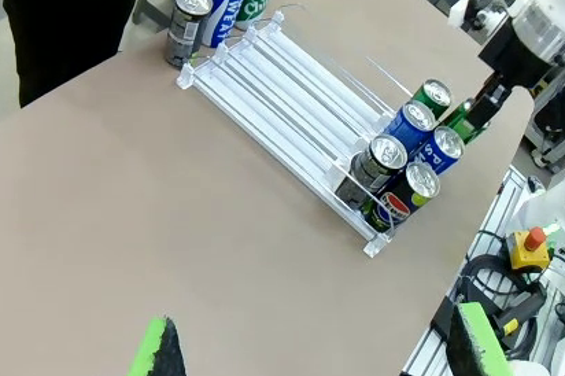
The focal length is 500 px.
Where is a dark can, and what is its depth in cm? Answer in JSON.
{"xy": [381, 159], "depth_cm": 60.2}
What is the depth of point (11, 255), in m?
0.504
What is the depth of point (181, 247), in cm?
58.6
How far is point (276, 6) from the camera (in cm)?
88.9
